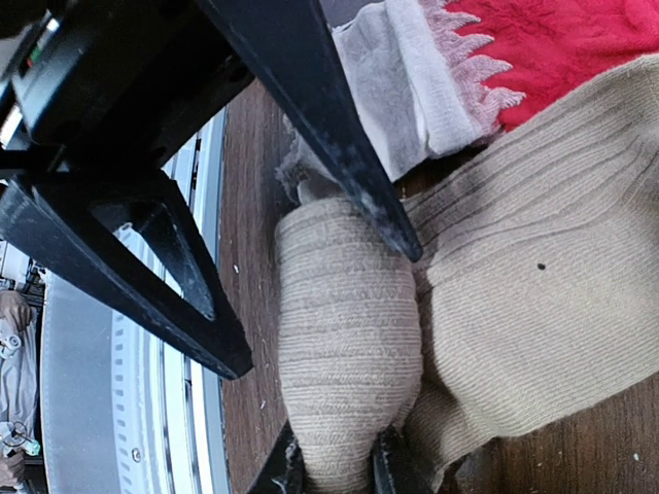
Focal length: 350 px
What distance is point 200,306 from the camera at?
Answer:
9.2 centimetres.
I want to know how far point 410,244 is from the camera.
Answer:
Maybe 7.3 centimetres.
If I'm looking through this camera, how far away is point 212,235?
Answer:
16.4 centimetres or so.
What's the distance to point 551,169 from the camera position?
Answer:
Somewhere near 7.2 centimetres.
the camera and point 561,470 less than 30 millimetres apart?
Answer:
No.
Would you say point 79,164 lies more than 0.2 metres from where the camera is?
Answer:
No.
